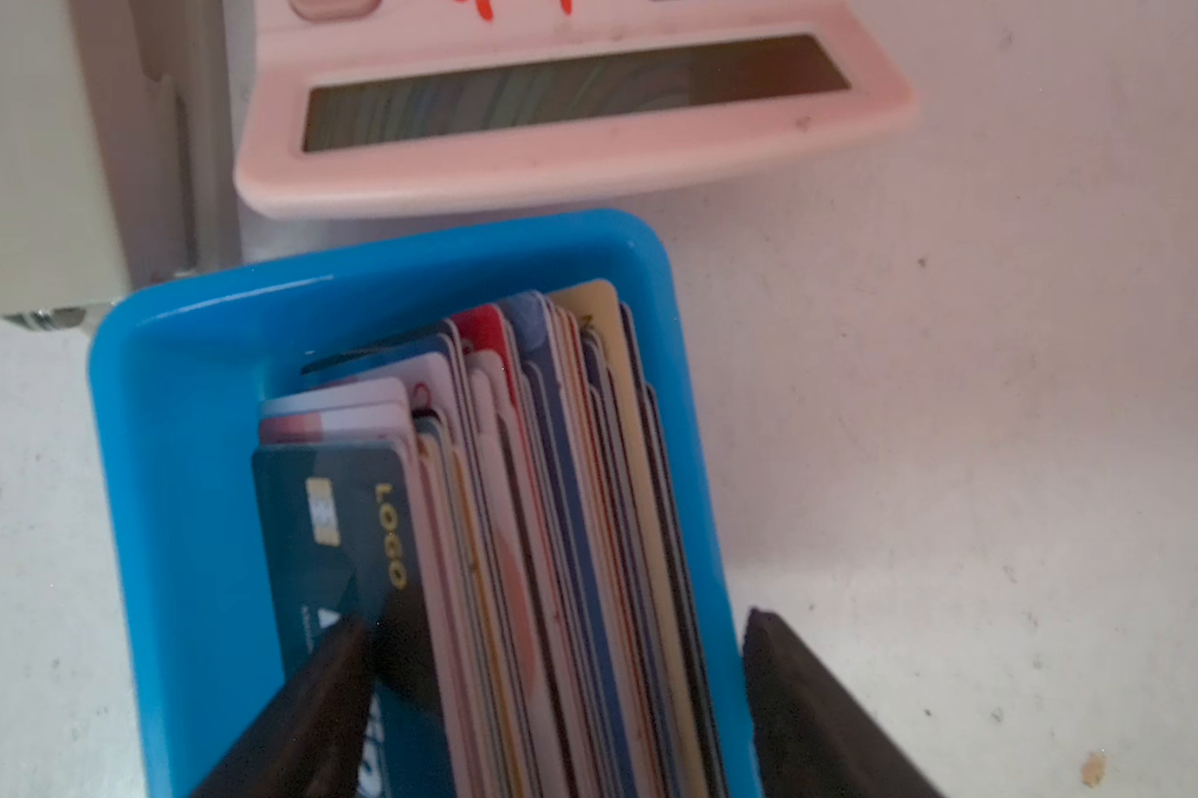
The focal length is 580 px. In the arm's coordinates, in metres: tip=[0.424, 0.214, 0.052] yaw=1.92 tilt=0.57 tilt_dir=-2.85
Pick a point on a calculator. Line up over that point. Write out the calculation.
Calculator: pixel (543, 67)
Spot straight below the gripper: (536, 568)
Error right in the image ≈ 0.000 m
Error up in the image ≈ 0.094 m
Image right, in the arm's axes = (cos(yaw), sin(yaw)) = (cos(1.92), sin(1.92)) = (-0.342, 0.940)
Image up, in the arm's axes = (-sin(yaw), cos(yaw)) = (-0.940, -0.342)
Move = error right · image right + error up · image up = 0.000 · (-0.342, 0.940) + 0.094 · (-0.940, -0.342) = (-0.088, -0.032) m
Target = tip + move = (0.424, 0.214) + (-0.088, -0.032) = (0.336, 0.182) m
Length of the move = √((-0.088)² + (-0.032)²) = 0.094 m
Already lined up (within 0.02 m)? 0.094 ≥ 0.02, so no
